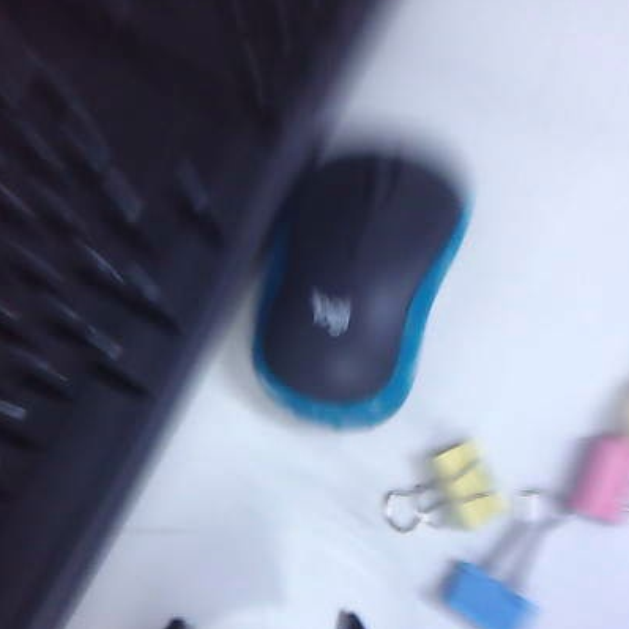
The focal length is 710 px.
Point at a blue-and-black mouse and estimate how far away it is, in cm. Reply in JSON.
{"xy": [372, 226], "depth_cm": 21.8}
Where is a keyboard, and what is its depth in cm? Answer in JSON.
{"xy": [101, 131], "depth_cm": 23.8}
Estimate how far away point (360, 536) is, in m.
0.244
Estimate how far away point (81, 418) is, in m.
0.236
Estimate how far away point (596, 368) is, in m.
0.238
